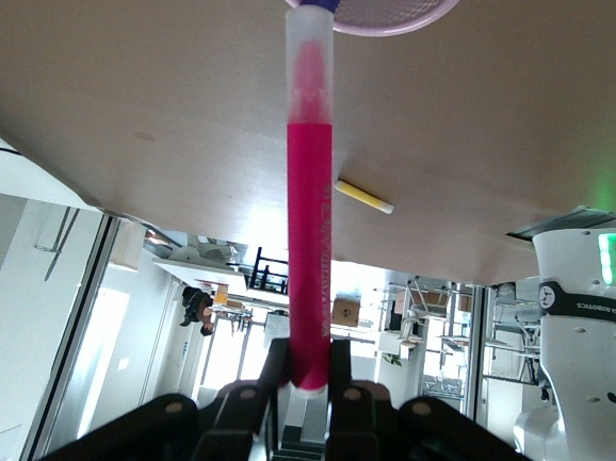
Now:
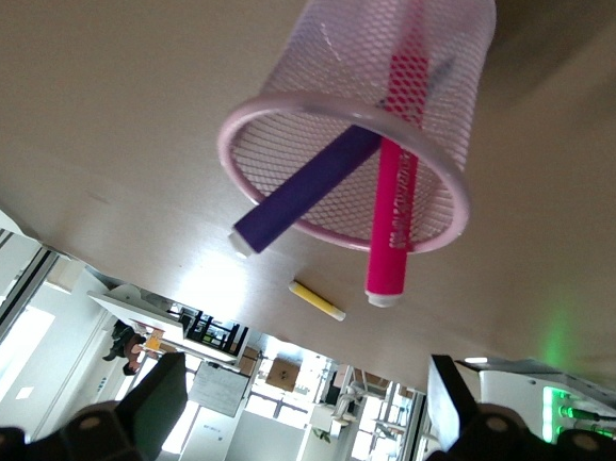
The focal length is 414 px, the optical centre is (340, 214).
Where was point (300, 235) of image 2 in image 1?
[335, 119]
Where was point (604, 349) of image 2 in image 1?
out of view
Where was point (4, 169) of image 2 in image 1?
[55, 130]
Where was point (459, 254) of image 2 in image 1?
[492, 91]
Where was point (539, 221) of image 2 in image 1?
[566, 19]
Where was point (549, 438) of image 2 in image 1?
[609, 280]
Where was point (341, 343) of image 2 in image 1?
[394, 246]
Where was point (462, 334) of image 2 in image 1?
[509, 197]
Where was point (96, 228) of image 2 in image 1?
[147, 175]
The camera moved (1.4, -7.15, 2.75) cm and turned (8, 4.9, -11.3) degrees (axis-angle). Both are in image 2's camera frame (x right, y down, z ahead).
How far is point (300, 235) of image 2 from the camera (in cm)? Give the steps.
Same point in image 1: (335, 119)
Lens distortion: small
With the camera's turn undone = (335, 119) rotated by (-8, -4.9, 11.3) degrees = (313, 175)
Disparity in y = 175 − 235 = -60 px
Pixels from centre = 175 − 214 = -39 px
Depth = (focal length × move down − pixels from centre × move ahead) / disparity = (414 × (-7.15) − (-39) × 2.75) / (-60) = (-2960.1 − (-107.25)) / (-60) = -2852.85 / (-60) = 47.5 cm
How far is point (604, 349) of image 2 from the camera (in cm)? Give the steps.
Same point in image 1: out of view, so can't triangulate
Estimated depth ≈ 48.1 cm
